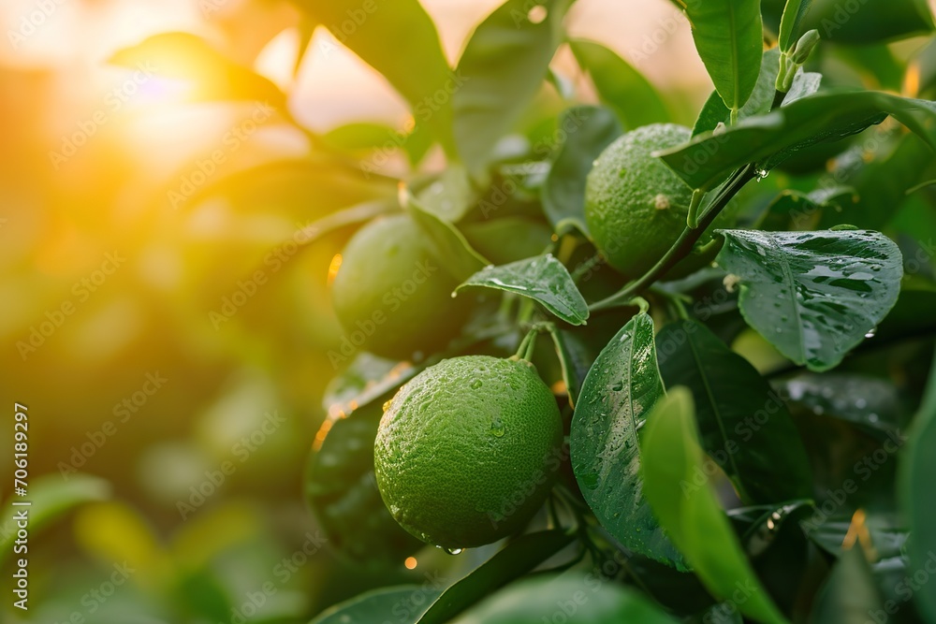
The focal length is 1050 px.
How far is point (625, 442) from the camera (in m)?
0.267
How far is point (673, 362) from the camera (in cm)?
32.4
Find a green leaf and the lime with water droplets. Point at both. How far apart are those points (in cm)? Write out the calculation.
Green leaf: pixel (619, 440), depth ≈ 26.8 cm
Lime with water droplets: pixel (468, 451), depth ≈ 27.4 cm
Difference in the image plane ≈ 3.9 cm
Depth difference = 27.4 − 26.8 = 0.6 cm
Total distance = √(difference in the image plane² + depth difference²) = √(3.9² + 0.6²) = 3.9 cm
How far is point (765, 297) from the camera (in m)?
0.261
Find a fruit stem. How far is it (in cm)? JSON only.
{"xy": [680, 243], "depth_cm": 27.9}
